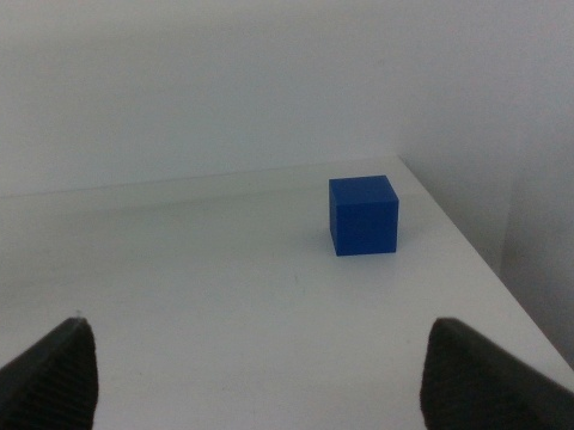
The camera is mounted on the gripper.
Sideways move to line up with the small matte deep-blue cube, please. Answer in centimeters.
Answer: right: 10.3
How far should the end effector advance along its axis to be level with the small matte deep-blue cube, in centimeters? Number only.
Answer: 32.8
